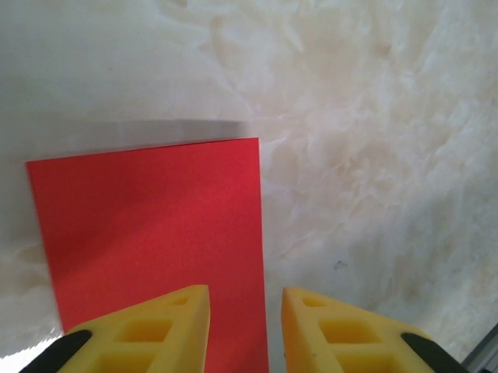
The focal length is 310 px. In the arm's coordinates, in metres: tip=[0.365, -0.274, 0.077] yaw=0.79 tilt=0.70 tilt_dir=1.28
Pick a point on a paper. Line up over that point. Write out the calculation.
Paper: pixel (156, 217)
Going straight down, the gripper lands at: (176, 253)
Error right in the image: about -0.009 m
Error up in the image: about 0.016 m
Image right, in the arm's axes = (cos(yaw), sin(yaw)) = (cos(0.79), sin(0.79)) = (0.704, 0.710)
Image up, in the arm's axes = (-sin(yaw), cos(yaw)) = (-0.710, 0.704)
Move = error right * image right + error up * image up = -0.009 * (0.704, 0.710) + 0.016 * (-0.710, 0.704) = (-0.018, 0.005) m
New position = tip + move = (0.365, -0.274) + (-0.018, 0.005) = (0.347, -0.269) m
Length of the move = sqrt((-0.018)^2 + 0.005^2) = 0.019 m
Already lined up (within 0.02 m)? 0.019 < 0.02, so yes
